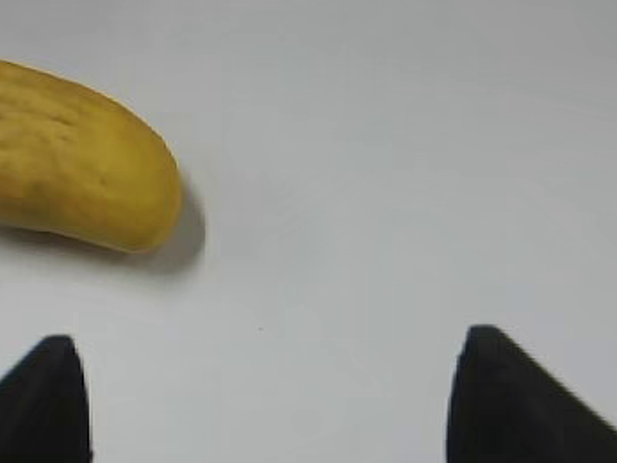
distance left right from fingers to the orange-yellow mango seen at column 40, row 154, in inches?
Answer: Left: 3.1 inches
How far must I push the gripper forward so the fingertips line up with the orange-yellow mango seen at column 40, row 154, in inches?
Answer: About 7.6 inches
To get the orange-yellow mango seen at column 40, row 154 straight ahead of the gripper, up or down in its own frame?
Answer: Down
